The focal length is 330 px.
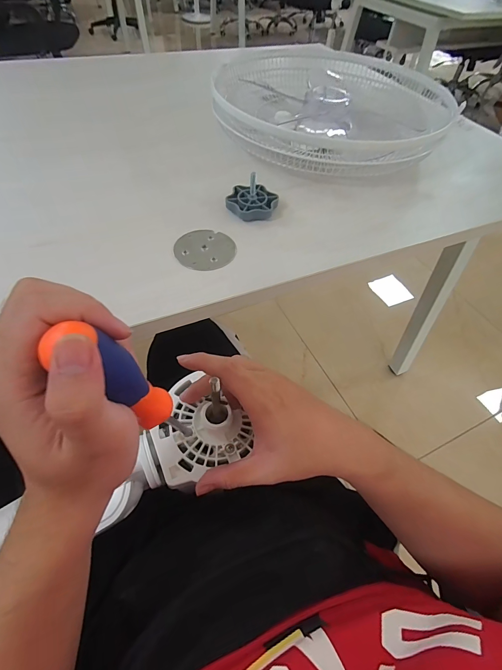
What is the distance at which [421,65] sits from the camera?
2.062 metres

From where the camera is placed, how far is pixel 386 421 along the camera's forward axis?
1144 mm

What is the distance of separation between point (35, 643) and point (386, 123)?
2.802ft

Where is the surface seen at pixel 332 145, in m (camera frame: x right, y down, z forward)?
(0.126, -0.290, 0.500)

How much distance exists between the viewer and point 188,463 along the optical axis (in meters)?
0.299

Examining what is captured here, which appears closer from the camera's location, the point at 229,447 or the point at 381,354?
the point at 229,447

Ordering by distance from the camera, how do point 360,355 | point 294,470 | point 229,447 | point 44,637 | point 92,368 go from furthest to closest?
point 360,355 > point 229,447 > point 294,470 > point 44,637 > point 92,368

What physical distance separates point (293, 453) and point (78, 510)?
16.0 centimetres

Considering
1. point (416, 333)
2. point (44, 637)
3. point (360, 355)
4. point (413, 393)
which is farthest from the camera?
point (360, 355)

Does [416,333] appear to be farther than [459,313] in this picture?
No

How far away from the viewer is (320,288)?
1.486 metres

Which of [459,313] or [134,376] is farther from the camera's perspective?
[459,313]

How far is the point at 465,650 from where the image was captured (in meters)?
0.181

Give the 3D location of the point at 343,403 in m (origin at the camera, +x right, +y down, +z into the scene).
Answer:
(0.330, 0.245, 1.163)

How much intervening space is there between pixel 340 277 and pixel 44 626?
148.9 cm

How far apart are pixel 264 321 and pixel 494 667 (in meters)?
1.117

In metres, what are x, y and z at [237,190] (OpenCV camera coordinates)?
(-0.020, -0.220, 0.499)

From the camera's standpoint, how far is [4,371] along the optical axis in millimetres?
147

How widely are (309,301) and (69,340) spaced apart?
1388 mm

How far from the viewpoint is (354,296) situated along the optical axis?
1499 millimetres

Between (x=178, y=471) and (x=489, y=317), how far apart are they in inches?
62.64

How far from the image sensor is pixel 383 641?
21.1cm

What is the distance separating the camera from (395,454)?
283 millimetres
